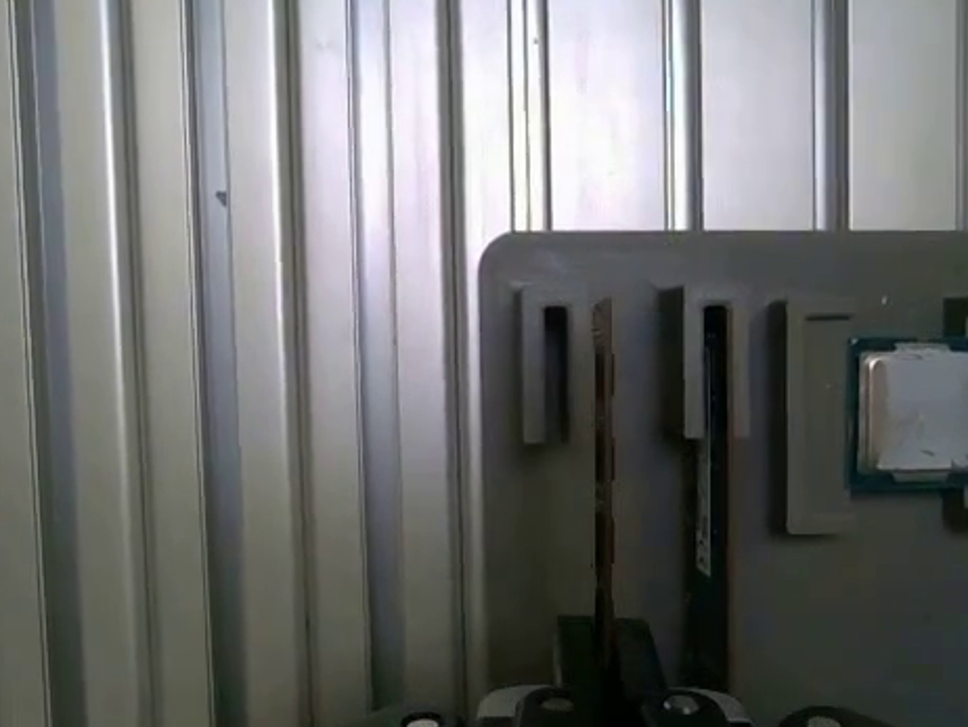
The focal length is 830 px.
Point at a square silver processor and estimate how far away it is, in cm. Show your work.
Position in the image: (920, 390)
Edge pixels: (921, 344), (921, 480)
Size in the image = 480 - 344 = 136 px
Real size ≈ 3.3 cm
Depth = focal length · real size / size in the image = 830 · 3.3 / 136 = 20.1 cm
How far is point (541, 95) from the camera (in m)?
0.21
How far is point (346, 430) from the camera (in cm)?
20.7
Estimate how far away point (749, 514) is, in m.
0.21
